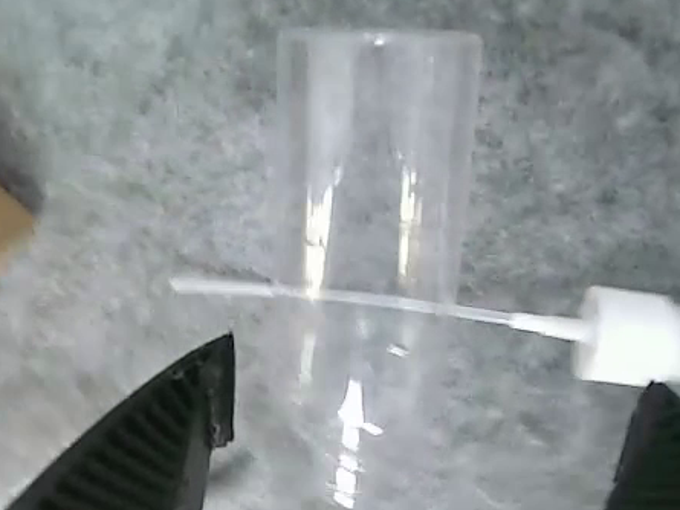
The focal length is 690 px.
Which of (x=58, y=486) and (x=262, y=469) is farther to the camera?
(x=262, y=469)

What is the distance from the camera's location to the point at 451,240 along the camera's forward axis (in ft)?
0.579

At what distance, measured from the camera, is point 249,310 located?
0.618ft

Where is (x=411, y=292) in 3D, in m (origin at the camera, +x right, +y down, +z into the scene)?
(0.019, 0.010, 0.182)

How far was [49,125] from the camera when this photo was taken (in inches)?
6.87

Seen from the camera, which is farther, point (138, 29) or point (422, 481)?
point (422, 481)

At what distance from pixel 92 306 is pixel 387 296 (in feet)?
0.272

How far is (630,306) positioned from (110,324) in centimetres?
13.6

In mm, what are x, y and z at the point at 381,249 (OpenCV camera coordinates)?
(11, -1, 179)

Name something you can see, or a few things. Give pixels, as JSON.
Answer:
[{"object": "clear bottle", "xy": [378, 190]}]

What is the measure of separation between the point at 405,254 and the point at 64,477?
107 millimetres

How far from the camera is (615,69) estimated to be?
0.522ft

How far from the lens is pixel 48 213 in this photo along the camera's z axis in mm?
183

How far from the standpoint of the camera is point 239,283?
18.6cm

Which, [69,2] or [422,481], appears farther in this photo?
[422,481]

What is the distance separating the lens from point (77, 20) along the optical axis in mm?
165

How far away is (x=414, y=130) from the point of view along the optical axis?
0.550 ft

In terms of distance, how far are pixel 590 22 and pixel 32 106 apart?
136 mm
